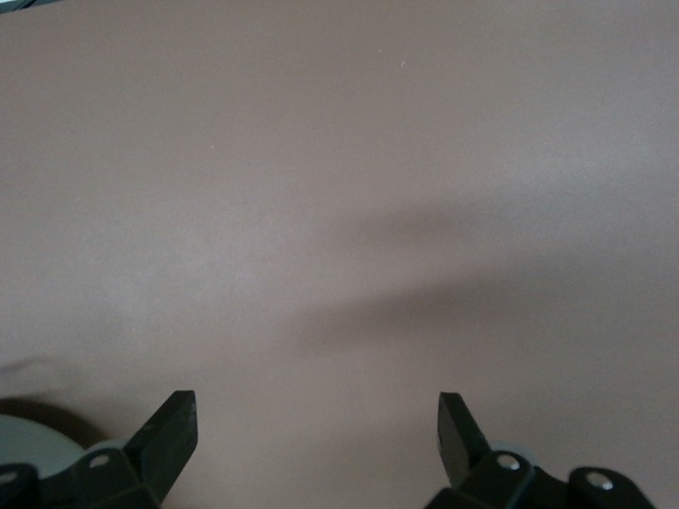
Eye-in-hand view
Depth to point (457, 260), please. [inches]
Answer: 14.0 inches.
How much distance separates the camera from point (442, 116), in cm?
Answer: 35.3 centimeters.
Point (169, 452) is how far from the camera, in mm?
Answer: 128 millimeters.
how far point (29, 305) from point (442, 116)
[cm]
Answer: 39.4 centimeters.
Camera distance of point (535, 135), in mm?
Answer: 354 millimeters.
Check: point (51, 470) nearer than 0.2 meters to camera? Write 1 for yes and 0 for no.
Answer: 0
